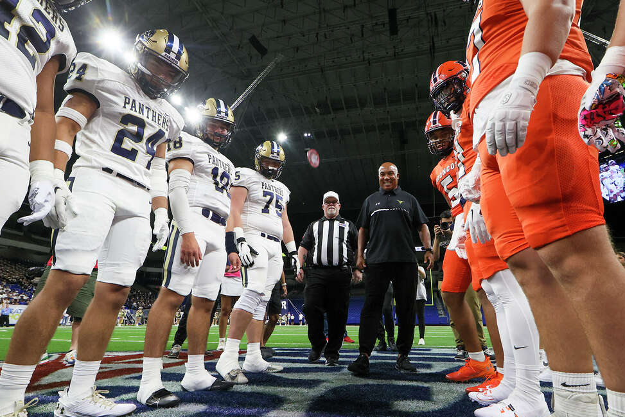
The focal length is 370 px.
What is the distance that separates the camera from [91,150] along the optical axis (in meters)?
2.17

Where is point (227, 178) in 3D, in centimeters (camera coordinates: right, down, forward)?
(-73, -25, 327)

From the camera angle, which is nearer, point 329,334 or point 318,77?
point 329,334

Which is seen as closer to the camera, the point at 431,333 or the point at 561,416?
the point at 561,416

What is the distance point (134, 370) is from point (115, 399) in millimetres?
1533

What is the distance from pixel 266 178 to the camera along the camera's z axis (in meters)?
4.11

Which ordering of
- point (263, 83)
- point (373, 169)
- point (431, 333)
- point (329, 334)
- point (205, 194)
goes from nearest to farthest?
point (205, 194), point (329, 334), point (431, 333), point (263, 83), point (373, 169)

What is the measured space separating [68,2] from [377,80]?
1311cm

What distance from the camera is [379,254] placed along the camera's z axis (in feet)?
12.0

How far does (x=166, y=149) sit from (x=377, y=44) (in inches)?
434

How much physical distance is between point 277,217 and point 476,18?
276 cm

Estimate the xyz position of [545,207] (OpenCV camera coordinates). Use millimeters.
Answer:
(715, -4, 1084)

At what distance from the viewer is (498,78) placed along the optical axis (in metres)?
1.35

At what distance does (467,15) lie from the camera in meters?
11.0

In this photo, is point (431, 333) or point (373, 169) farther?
point (373, 169)

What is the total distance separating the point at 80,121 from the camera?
2.11m

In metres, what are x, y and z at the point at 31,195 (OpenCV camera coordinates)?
(-1.06, -0.05, 1.47)

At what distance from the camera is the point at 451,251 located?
3175 mm

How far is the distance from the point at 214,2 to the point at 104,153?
10693 mm

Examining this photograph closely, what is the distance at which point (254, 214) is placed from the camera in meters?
3.84

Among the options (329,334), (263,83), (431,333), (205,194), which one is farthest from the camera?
(263,83)

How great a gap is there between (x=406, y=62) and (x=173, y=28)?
25.4ft

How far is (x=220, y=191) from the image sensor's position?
315 cm
